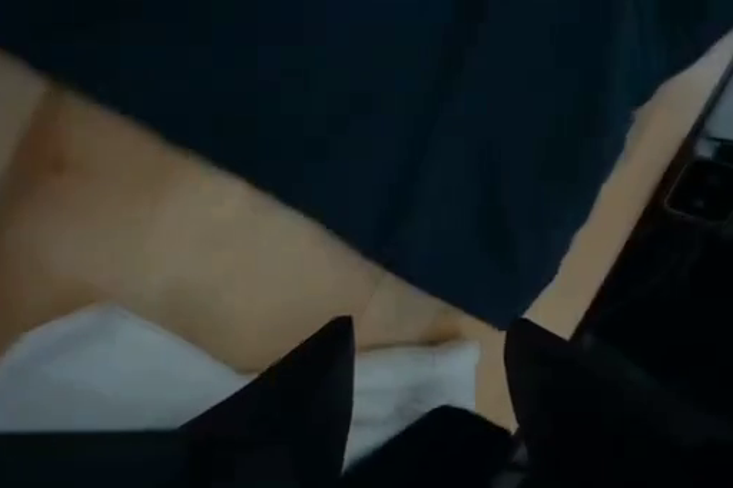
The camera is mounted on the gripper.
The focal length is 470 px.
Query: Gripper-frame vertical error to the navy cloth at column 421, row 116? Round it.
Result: up 2in
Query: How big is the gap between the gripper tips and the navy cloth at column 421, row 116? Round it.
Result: around 5in
